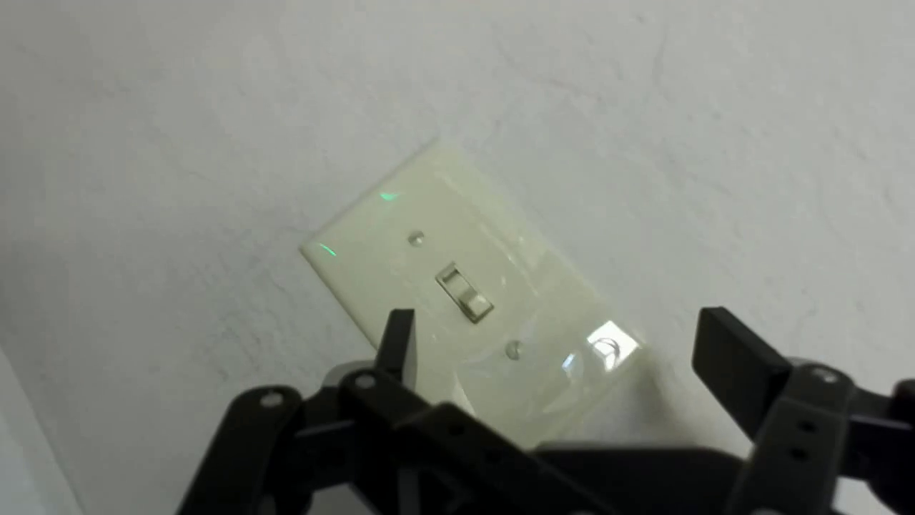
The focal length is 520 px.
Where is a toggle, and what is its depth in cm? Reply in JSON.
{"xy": [468, 295], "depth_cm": 20.5}
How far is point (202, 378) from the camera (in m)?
0.21
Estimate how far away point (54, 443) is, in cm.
20.6
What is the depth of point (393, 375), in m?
0.12
